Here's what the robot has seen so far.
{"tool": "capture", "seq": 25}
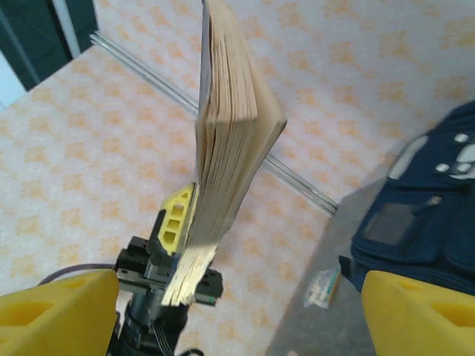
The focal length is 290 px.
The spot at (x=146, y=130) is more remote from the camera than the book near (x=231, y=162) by 77 cm.
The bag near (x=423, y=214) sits 40 cm from the camera.
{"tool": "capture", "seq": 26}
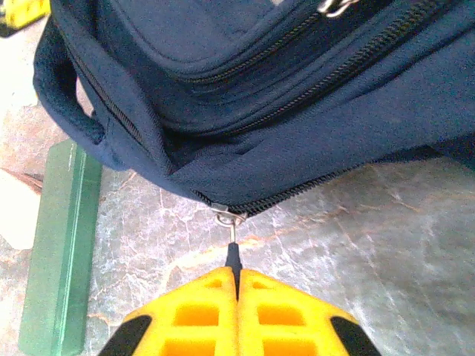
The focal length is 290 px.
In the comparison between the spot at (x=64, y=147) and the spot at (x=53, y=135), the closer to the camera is the spot at (x=64, y=147).
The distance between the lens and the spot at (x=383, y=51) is 9 cm.
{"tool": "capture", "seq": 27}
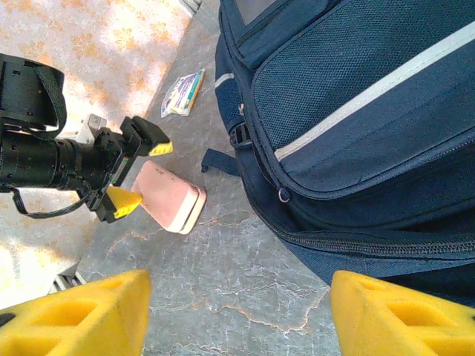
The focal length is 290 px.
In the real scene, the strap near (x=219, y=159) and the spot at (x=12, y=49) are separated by 46 cm, point to point.
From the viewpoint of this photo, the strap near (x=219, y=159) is 39 cm away.
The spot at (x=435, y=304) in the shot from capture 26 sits 11 cm from the camera.
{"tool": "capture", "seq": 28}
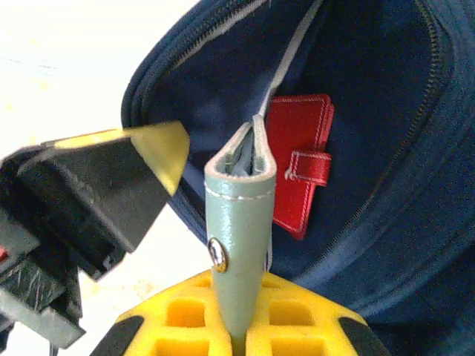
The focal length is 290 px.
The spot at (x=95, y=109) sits 77 cm from the camera.
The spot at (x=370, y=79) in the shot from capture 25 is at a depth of 56 cm.
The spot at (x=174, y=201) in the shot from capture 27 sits 39 cm from the camera.
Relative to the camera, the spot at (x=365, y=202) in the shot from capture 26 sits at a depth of 14 cm.
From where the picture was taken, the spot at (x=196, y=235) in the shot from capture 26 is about 20 cm away.
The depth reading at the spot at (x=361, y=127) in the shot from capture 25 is 66 cm.
